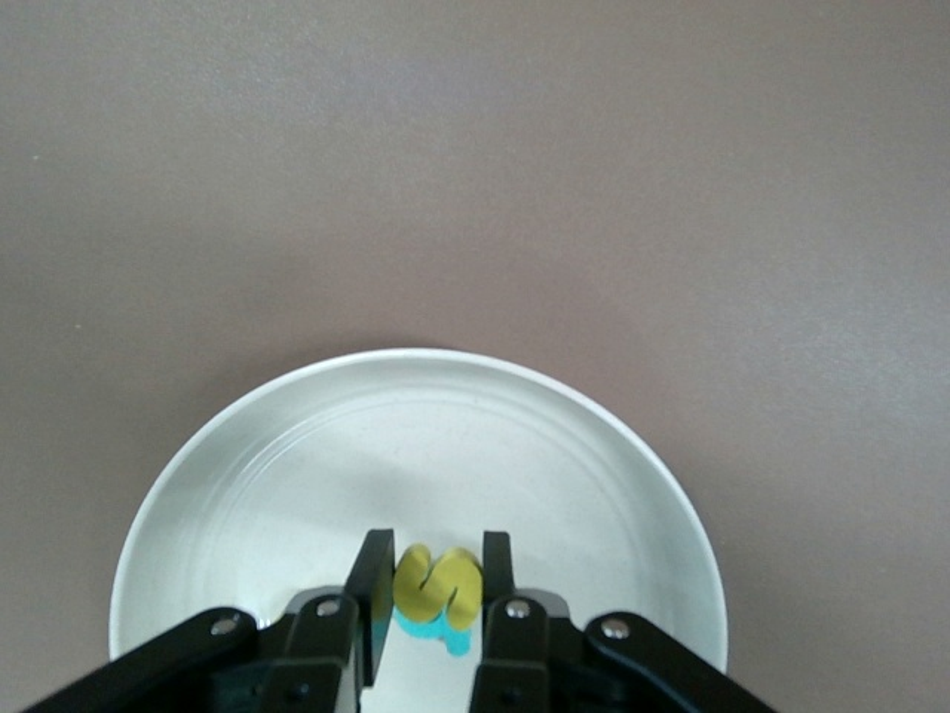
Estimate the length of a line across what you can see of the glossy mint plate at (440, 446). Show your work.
Physical size ~ 17.1 cm
Edge pixels: (146, 500), (694, 511)
Size in the image = sqrt((694 - 146)**2 + (511 - 500)**2) = 548 px
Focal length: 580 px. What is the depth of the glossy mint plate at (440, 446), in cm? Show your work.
Depth = focal length * physical size / size in the image = 580 * 17.1 / 548 = 18.1 cm
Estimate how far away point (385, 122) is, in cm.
18.9
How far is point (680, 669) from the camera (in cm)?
9.9
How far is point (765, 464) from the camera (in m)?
0.20
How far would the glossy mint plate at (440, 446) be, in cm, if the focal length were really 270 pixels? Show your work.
Depth = focal length * physical size / size in the image = 270 * 17.1 / 548 = 8.4 cm
